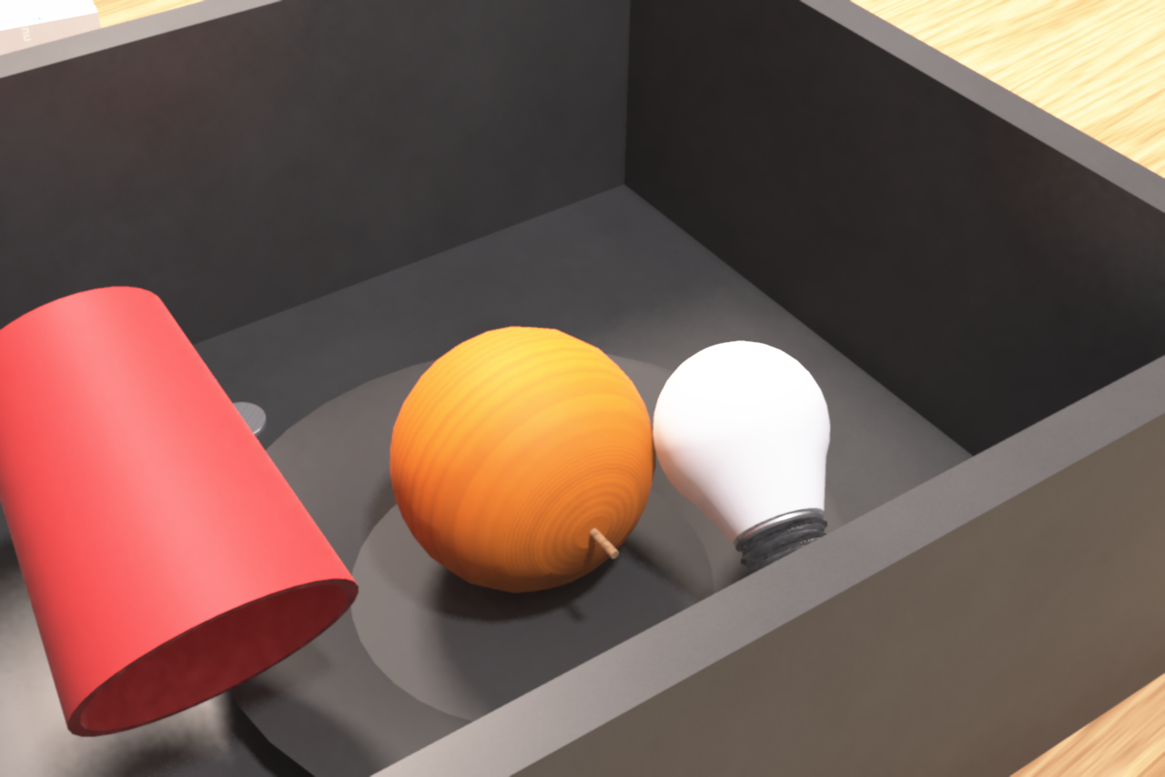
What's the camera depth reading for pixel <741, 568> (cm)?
45.5 centimetres
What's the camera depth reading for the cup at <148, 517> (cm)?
35.2 centimetres
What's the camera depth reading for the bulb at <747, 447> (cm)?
41.0 centimetres
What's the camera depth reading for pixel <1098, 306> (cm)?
43.5 centimetres
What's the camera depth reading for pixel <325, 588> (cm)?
39.7 centimetres
